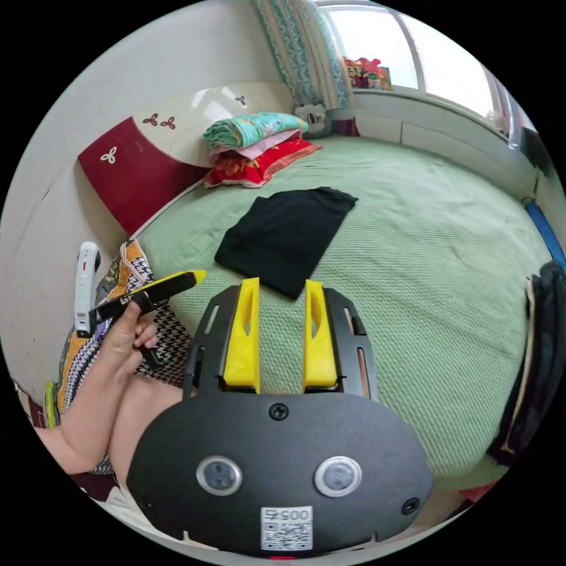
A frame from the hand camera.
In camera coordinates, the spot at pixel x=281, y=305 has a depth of 33 cm.
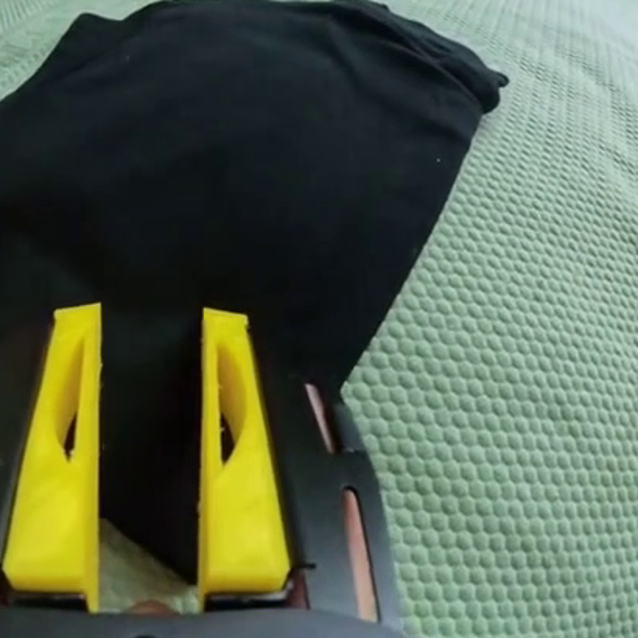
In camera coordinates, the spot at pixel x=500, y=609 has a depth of 17 cm.
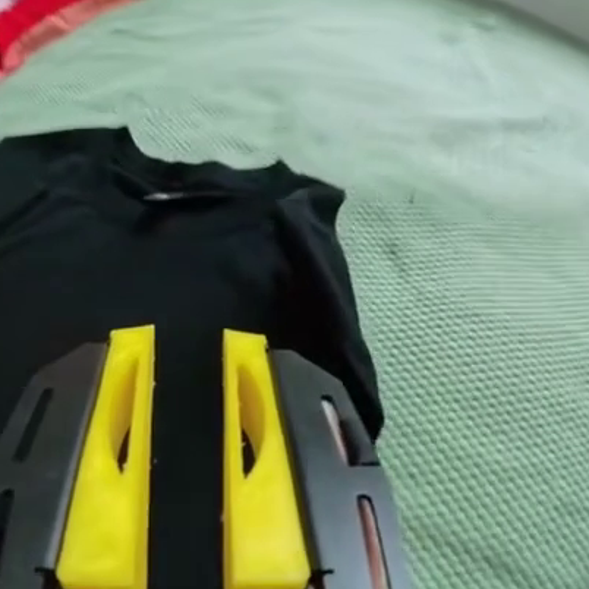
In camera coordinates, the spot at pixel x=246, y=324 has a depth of 33 cm.
